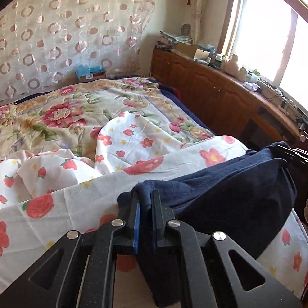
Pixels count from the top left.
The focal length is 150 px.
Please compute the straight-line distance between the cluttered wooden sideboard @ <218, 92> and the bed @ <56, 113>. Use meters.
Around 1.257 meters.
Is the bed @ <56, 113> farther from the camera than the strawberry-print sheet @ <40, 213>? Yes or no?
yes
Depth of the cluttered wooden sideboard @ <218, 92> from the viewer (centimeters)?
I'd say 115.1 centimeters.
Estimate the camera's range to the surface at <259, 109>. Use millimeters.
About 880 millimeters from the camera.
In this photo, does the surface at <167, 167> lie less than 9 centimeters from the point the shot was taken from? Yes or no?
no
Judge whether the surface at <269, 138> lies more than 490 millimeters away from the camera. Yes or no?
yes
